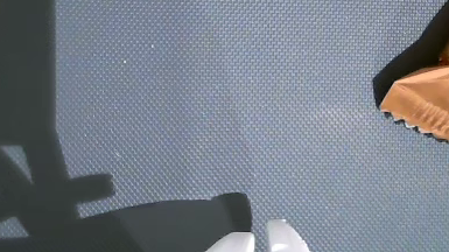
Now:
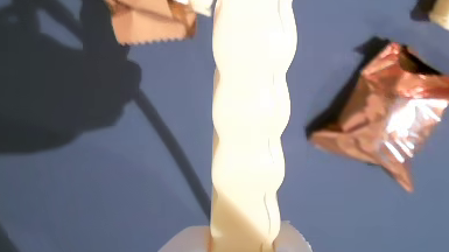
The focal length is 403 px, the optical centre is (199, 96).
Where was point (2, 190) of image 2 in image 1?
out of view
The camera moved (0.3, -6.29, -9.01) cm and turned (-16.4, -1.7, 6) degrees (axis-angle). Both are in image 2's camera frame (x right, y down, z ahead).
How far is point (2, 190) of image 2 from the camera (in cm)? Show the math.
Match in image 1: out of view, so can't triangulate
Estimated depth ≈ 20.9 cm
